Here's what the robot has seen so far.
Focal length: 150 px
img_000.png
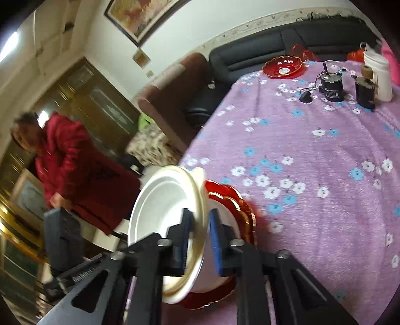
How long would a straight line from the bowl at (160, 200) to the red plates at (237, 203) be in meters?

0.103 m

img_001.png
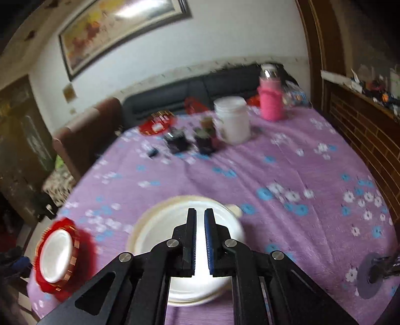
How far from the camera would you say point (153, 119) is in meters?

Around 0.662 m.

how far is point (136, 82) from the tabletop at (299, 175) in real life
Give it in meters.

Best guess: 1.859 m.

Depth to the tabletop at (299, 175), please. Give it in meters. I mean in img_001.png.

Around 0.260 m.

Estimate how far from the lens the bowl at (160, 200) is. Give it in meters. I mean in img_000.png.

That's 0.200 m.

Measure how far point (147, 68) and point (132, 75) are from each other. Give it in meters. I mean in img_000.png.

That's roughly 0.448 m.

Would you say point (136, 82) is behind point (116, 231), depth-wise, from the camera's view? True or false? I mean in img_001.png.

true

